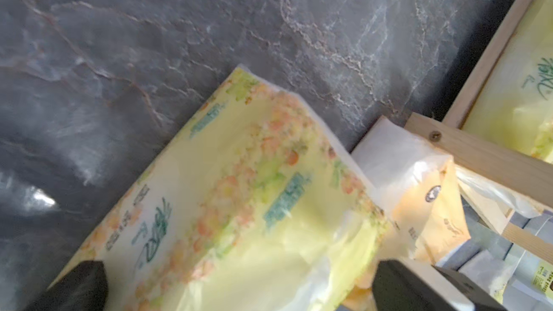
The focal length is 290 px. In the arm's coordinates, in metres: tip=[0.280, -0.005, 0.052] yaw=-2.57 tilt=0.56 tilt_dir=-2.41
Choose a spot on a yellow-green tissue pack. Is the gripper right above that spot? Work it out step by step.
Yellow-green tissue pack: at (552, 84)
Spot straight below the gripper: (185, 201)
Error right in the image: about 0.190 m
Error up in the image: about 0.037 m
Image right, in the arm's axes = (cos(yaw), sin(yaw)) = (cos(-2.57), sin(-2.57)) = (-0.841, -0.541)
Image up, in the arm's axes = (-sin(yaw), cos(yaw)) = (0.541, -0.841)
Move = error right * image right + error up * image up = 0.190 * (-0.841, -0.541) + 0.037 * (0.541, -0.841) = (-0.140, -0.134) m
Target = tip + move = (0.280, -0.005) + (-0.140, -0.134) = (0.140, -0.139) m
Distance to move = sqrt((-0.140)^2 + (-0.134)^2) = 0.194 m
Lined up (within 0.02 m)? 0.194 >= 0.02, so no
